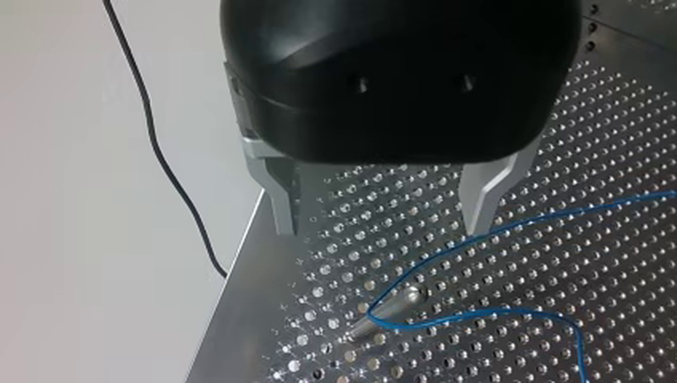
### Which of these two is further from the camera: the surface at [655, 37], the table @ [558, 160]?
The surface at [655, 37].

